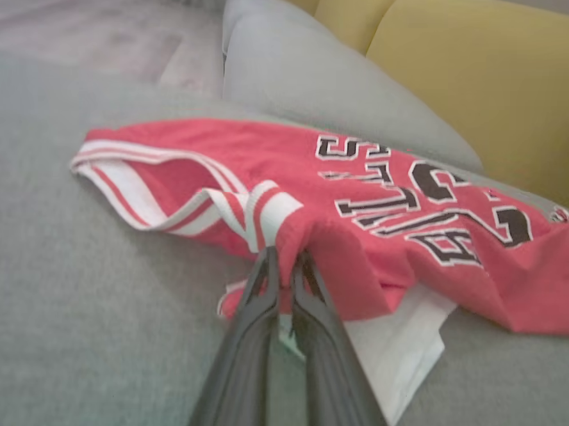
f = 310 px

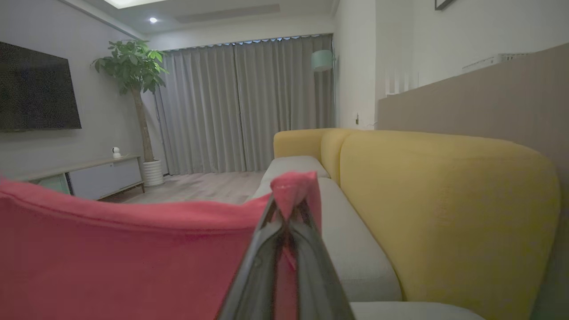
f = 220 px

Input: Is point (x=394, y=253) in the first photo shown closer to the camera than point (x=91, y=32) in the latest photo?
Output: Yes
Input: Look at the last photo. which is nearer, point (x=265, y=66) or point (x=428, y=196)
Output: point (x=428, y=196)
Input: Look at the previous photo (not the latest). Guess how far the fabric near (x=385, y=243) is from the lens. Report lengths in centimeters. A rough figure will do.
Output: 16
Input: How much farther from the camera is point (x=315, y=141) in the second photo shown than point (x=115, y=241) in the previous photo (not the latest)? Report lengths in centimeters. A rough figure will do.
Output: 259
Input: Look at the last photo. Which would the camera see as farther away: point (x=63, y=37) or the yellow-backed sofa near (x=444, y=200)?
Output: point (x=63, y=37)
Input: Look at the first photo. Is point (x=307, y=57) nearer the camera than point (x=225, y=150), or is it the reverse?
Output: point (x=225, y=150)
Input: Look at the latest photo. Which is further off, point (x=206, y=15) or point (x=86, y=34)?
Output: point (x=206, y=15)
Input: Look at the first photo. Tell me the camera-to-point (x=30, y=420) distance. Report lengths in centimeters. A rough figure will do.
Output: 9
